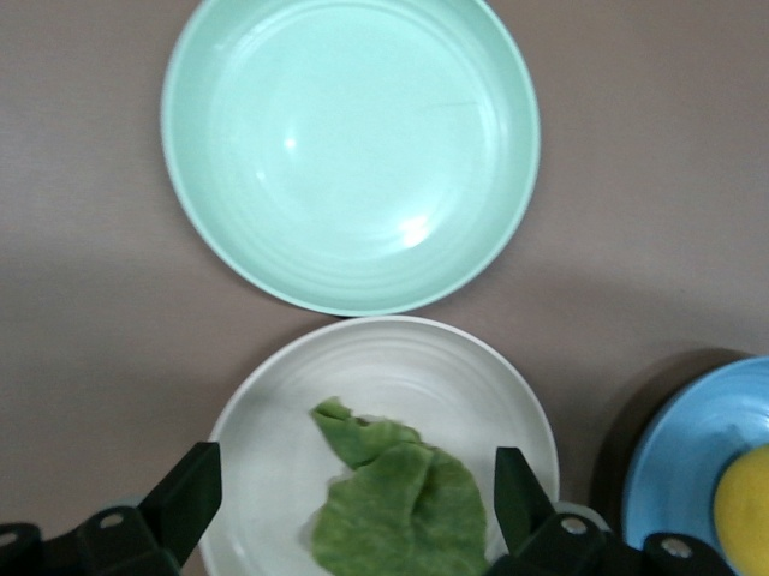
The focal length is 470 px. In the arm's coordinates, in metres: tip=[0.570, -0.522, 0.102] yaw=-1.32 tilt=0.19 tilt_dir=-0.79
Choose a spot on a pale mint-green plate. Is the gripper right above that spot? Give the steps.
Pale mint-green plate: at (351, 141)
Spot straight below the gripper: (340, 403)
Offset right in the picture ≈ 0.009 m
Offset up in the picture ≈ 0.151 m
Picture right, in the arm's axes = (cos(yaw), sin(yaw)) = (cos(-1.32), sin(-1.32)) = (0.248, -0.969)
Picture up, in the arm's axes = (-sin(yaw), cos(yaw)) = (0.969, 0.248)
Move = offset right × picture right + offset up × picture up = 0.009 × (0.248, -0.969) + 0.151 × (0.969, 0.248) = (0.149, 0.029) m
Goal = tip + move = (0.570, -0.522) + (0.149, 0.029) = (0.719, -0.493) m
Length of the move = √(0.149² + 0.029²) = 0.152 m
Lined up (within 0.02 m)? 0.152 ≥ 0.02, so no
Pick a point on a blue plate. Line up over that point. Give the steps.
Blue plate: at (716, 419)
Spot straight below the gripper: (340, 403)
Offset right in the picture ≈ 0.238 m
Offset up in the picture ≈ -0.021 m
Picture right, in the arm's axes = (cos(yaw), sin(yaw)) = (cos(-1.32), sin(-1.32)) = (0.248, -0.969)
Picture up, in the arm's axes = (-sin(yaw), cos(yaw)) = (0.969, 0.248)
Move = offset right × picture right + offset up × picture up = 0.238 × (0.248, -0.969) + (-0.021) × (0.969, 0.248) = (0.039, -0.236) m
Goal = tip + move = (0.570, -0.522) + (0.039, -0.236) = (0.609, -0.758) m
Length of the move = √(0.039² + (-0.236)²) = 0.239 m
Lined up before the move (within 0.02 m)? 0.239 ≥ 0.02, so no
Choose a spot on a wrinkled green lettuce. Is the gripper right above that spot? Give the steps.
Wrinkled green lettuce: at (406, 515)
Spot straight below the gripper: (340, 403)
Offset right in the picture ≈ 0.034 m
Offset up in the picture ≈ -0.057 m
Picture right, in the arm's axes = (cos(yaw), sin(yaw)) = (cos(-1.32), sin(-1.32)) = (0.248, -0.969)
Picture up, in the arm's axes = (-sin(yaw), cos(yaw)) = (0.969, 0.248)
Move = offset right × picture right + offset up × picture up = 0.034 × (0.248, -0.969) + (-0.057) × (0.969, 0.248) = (-0.047, -0.047) m
Goal = tip + move = (0.570, -0.522) + (-0.047, -0.047) = (0.523, -0.569) m
Length of the move = √((-0.047)² + (-0.047)²) = 0.066 m
Lined up (within 0.02 m)? 0.066 ≥ 0.02, so no
